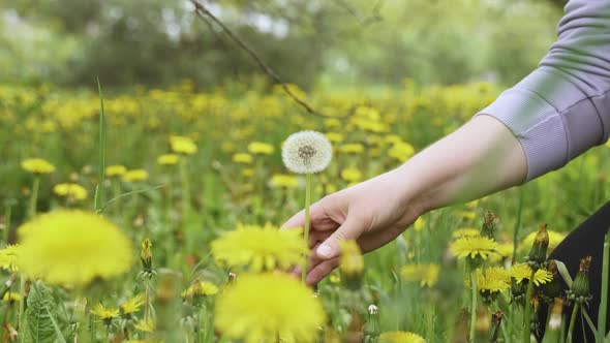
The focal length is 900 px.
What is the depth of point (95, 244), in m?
0.37
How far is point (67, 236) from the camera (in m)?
0.37
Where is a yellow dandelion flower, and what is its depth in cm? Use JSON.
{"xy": [72, 248], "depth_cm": 36.3}
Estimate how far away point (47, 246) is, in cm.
36.2
